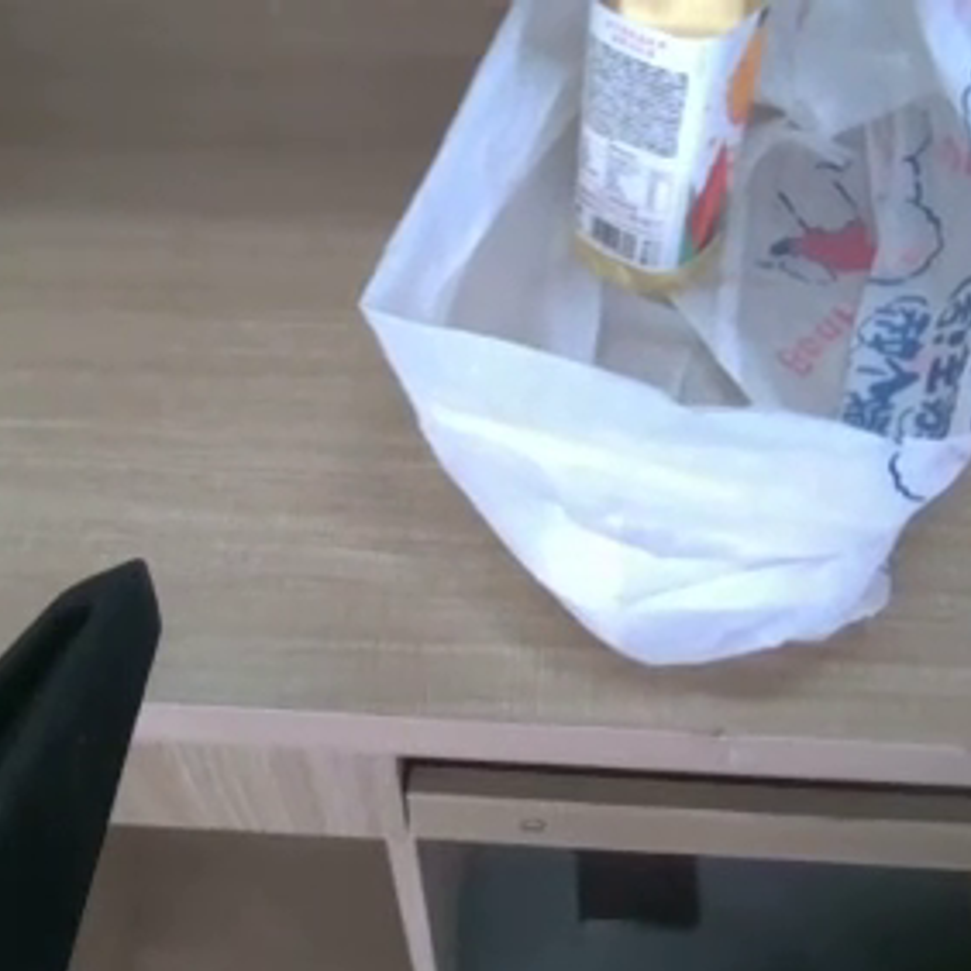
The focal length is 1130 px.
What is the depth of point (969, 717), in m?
0.399
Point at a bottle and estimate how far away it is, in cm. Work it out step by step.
Position in the image: (673, 156)
Opposite edges: (583, 137), (734, 150)
Size in pixels = √((734 − 583)² + (150 − 137)²) = 152 px
True size ≈ 6.2 cm
Distance = focal length × true size ÷ size in pixels = 1130 × 6.2 ÷ 152 = 46.1 cm
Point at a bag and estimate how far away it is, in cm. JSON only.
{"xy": [704, 445], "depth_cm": 35.7}
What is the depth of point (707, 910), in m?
1.071
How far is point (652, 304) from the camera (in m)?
0.495
